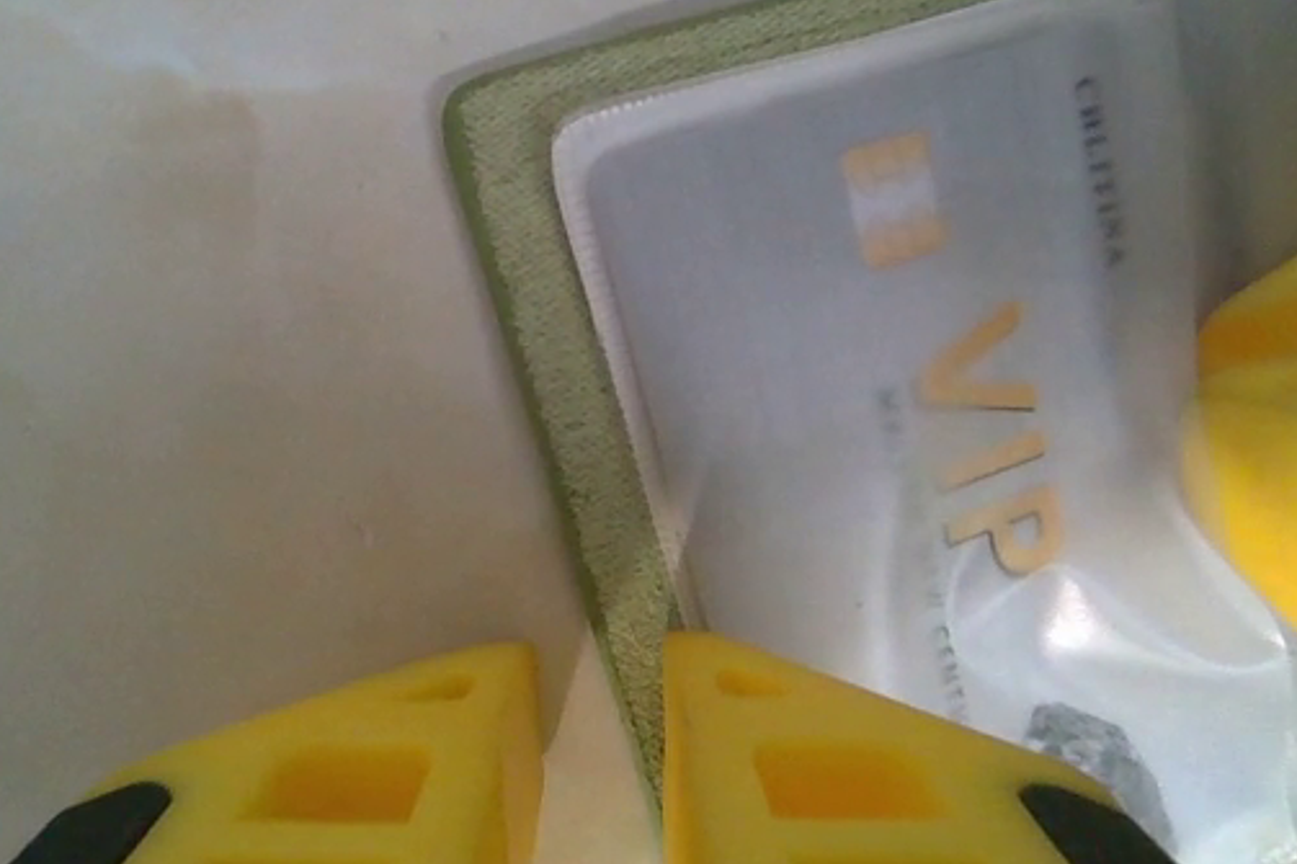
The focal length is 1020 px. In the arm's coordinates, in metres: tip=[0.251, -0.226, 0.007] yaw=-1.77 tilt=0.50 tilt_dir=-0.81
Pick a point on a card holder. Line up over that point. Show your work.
Card holder: pixel (529, 290)
Spot straight below the gripper: (590, 677)
Offset right in the image ≈ -0.005 m
Offset up in the image ≈ 0.036 m
Image right, in the arm's axes = (cos(yaw), sin(yaw)) = (cos(-1.77), sin(-1.77)) = (-0.198, -0.980)
Image up, in the arm's axes = (-sin(yaw), cos(yaw)) = (0.980, -0.198)
Move = offset right × image right + offset up × image up = -0.005 × (-0.198, -0.980) + 0.036 × (0.980, -0.198) = (0.036, -0.002) m
Goal = tip + move = (0.251, -0.226) + (0.036, -0.002) = (0.287, -0.228) m
Distance to move = √(0.036² + (-0.002)²) = 0.036 m
Lined up before the move (within 0.02 m)? 0.036 ≥ 0.02, so no
